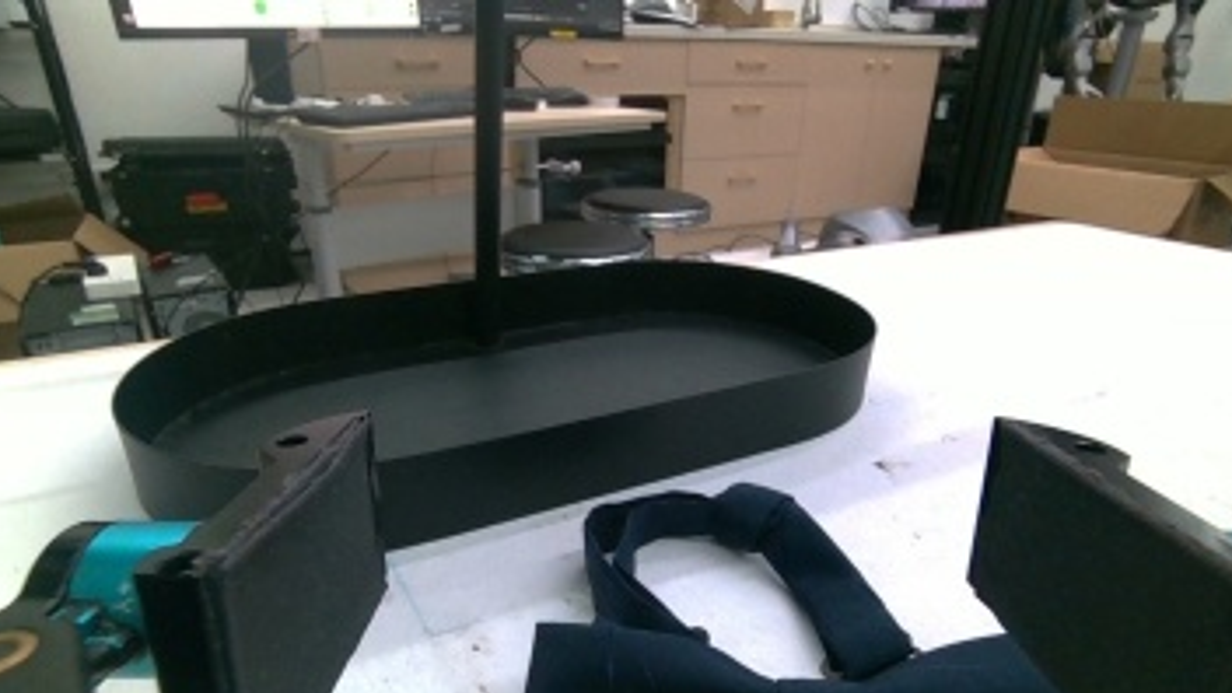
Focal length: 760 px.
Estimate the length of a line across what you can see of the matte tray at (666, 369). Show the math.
Actual size ≈ 25.4 cm
Edge pixels: (126, 455), (869, 356)
Size in the image = √((869 − 126)² + (455 − 356)²) = 750 px
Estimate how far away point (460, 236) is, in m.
2.037
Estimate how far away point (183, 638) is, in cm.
6.3
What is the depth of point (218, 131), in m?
2.765
